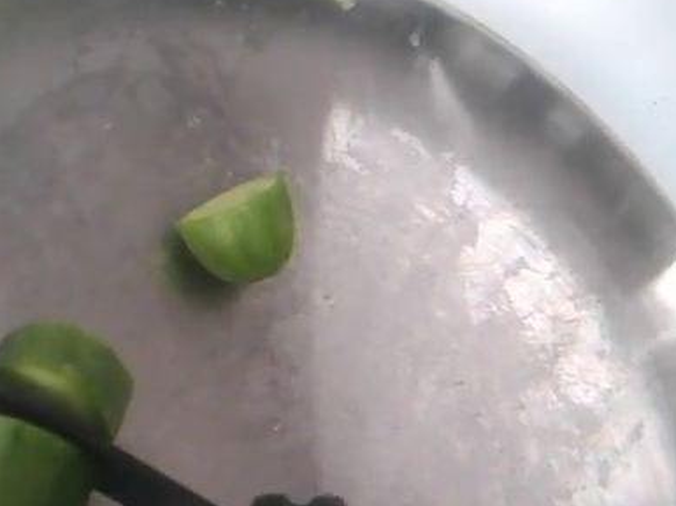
Question: Does the green vegetable at (x=239, y=236) or the steel plate sit farther from the camera?
Answer: The steel plate.

Question: Can I get the width of the green vegetable at (x=239, y=236)?
Answer: ~2.1 centimeters.

